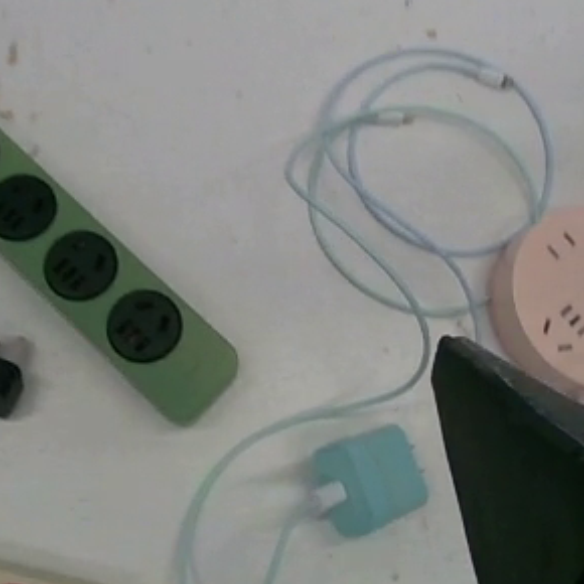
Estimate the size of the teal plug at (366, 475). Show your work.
Actual size ≈ 4.1 cm
Endpoints: (352, 437), (384, 524)
Size in pixels = √((384 − 352)² + (524 − 437)²) = 93 px
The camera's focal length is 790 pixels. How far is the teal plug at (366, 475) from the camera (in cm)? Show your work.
Distance = focal length × actual size / size in pixels = 790 × 4.1 / 93 = 34.8 cm
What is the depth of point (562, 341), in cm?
39.5
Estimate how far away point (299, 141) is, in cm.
45.5
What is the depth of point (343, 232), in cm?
43.8
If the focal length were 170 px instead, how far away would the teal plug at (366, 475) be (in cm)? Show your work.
Distance = focal length × actual size / size in pixels = 170 × 4.1 / 93 = 7.5 cm
